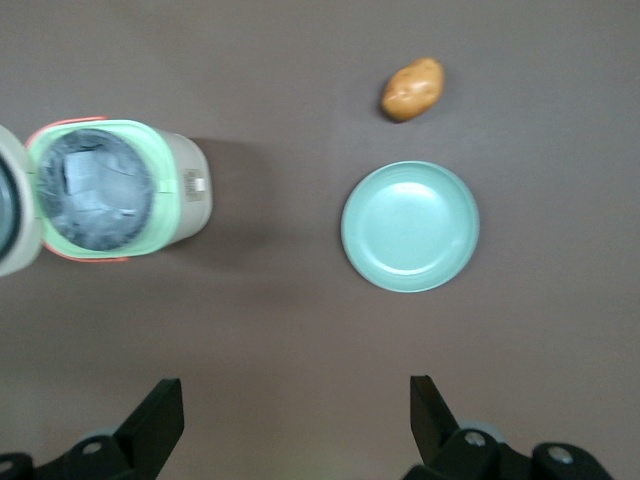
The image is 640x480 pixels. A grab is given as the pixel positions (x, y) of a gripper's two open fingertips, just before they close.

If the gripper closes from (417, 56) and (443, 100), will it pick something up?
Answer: Yes

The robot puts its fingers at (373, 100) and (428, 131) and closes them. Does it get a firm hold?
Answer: No

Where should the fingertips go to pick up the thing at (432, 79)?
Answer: [[398, 65], [425, 119]]

